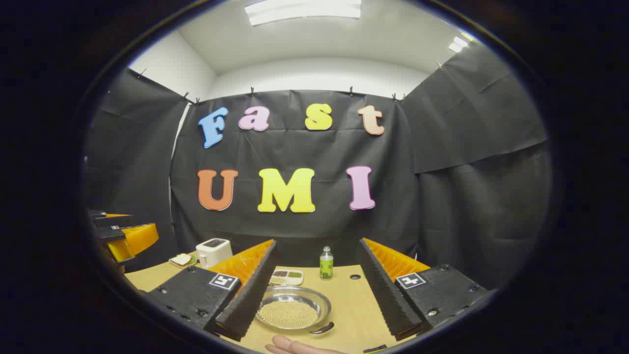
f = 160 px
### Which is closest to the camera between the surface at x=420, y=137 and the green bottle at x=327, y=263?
the green bottle at x=327, y=263

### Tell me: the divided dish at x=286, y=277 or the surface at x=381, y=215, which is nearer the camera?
the divided dish at x=286, y=277

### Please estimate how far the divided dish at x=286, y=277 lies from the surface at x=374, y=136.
1165 millimetres

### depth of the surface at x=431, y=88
714 millimetres

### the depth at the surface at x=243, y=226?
929 millimetres

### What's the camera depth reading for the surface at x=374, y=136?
1065 millimetres

